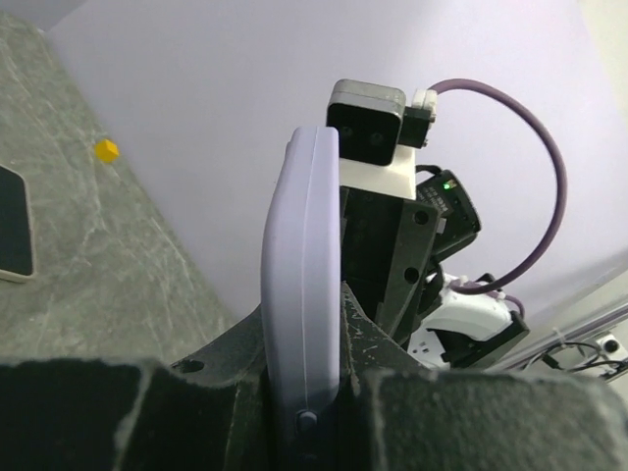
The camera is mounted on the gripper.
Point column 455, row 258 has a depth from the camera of 855 mm.
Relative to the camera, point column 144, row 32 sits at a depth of 788 mm.
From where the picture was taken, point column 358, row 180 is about 251 mm away.
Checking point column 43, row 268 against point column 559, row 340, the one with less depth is point column 43, row 268.
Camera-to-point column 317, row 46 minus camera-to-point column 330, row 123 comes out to 523 mm.
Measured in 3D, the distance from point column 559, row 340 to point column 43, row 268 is 869 mm.
